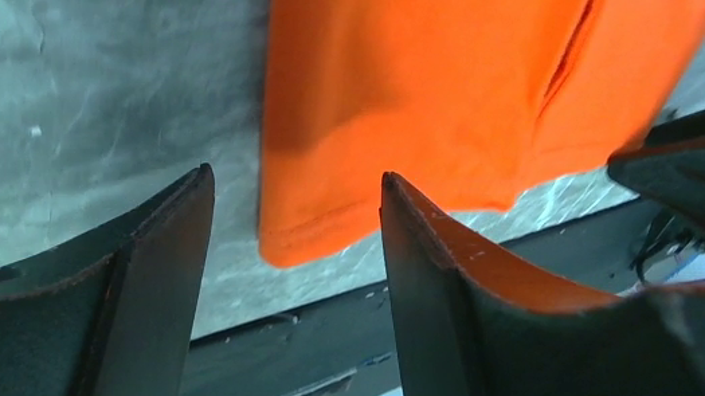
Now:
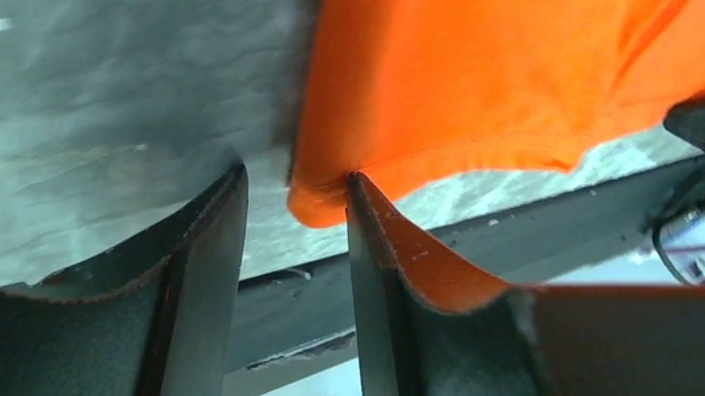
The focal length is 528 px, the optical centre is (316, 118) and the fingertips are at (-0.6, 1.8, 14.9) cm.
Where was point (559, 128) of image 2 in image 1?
[489, 173]
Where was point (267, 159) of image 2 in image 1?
[241, 216]
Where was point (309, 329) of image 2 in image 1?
[305, 373]
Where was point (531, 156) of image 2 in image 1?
[469, 198]
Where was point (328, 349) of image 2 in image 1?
[326, 393]
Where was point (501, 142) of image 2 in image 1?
[441, 187]
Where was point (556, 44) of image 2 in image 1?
[472, 101]
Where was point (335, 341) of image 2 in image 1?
[332, 385]
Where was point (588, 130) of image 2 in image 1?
[517, 174]
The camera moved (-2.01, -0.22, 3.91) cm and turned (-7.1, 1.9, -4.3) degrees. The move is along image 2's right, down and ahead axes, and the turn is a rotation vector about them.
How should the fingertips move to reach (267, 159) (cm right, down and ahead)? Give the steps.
In image 1: (241, 216)
Lens distortion: small
With the camera's turn undone = (241, 216) rotated by (7.1, -1.9, 4.3) degrees = (220, 143)
Shift in x = 220 - 267 = -47 px
Pixels from centre = 220 - 316 = -96 px
Depth = (focal length · move right - pixels from centre · move ahead) / shift = (528 · (-2.01) - (-96) · 3.91) / (-47) = (-1061.28 - (-375.36)) / (-47) = -685.92 / (-47) = 14.6 cm
Right of the camera = (x - centre x) · depth / focal length = (267 - 316) · 14.6 / 528 = -1.4 cm
Down from the camera = (y - centre y) · depth / focal length = (159 - 118) · 14.6 / 528 = 1.1 cm
From the fingertips = (right, down, depth) - fingertips = (-1.4, 1.1, 14.6) - (-0.6, 1.8, 14.9) = (-0.8, -0.7, -0.3) cm
Is that point where the fingertips would close? yes
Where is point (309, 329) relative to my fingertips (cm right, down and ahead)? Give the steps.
In image 1: (305, 373)
Lens distortion: small
With the camera's turn undone = (305, 373) rotated by (7.1, -1.9, 4.3) degrees = (273, 295)
Shift in x = 273 - 309 = -36 px
Pixels from centre = 273 - 316 = -43 px
Depth = (focal length · move right - pixels from centre · move ahead) / shift = (528 · (-2.01) - (-43) · 3.91) / (-36) = (-1061.28 - (-168.13)) / (-36) = -893.15 / (-36) = 24.8 cm
Right of the camera = (x - centre x) · depth / focal length = (309 - 316) · 24.8 / 528 = -0.3 cm
Down from the camera = (y - centre y) · depth / focal length = (329 - 118) · 24.8 / 528 = 9.9 cm
From the fingertips = (right, down, depth) - fingertips = (-0.3, 9.9, 24.8) - (-0.6, 1.8, 14.9) = (0.3, 8.1, 9.9) cm
Is that point where the fingertips would close? no
